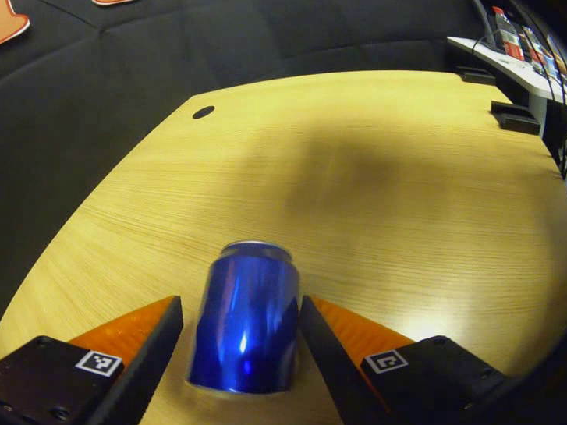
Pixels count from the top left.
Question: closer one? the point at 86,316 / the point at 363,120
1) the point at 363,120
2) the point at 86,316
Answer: 2

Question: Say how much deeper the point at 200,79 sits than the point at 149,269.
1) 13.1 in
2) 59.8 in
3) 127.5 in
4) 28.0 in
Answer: 1

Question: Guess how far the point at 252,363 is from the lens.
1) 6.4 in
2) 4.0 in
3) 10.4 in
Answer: 2

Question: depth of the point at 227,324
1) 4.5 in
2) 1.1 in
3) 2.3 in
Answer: 1

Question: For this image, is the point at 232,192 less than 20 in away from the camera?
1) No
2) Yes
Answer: 2

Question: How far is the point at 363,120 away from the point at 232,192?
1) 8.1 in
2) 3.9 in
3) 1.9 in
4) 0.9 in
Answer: 1

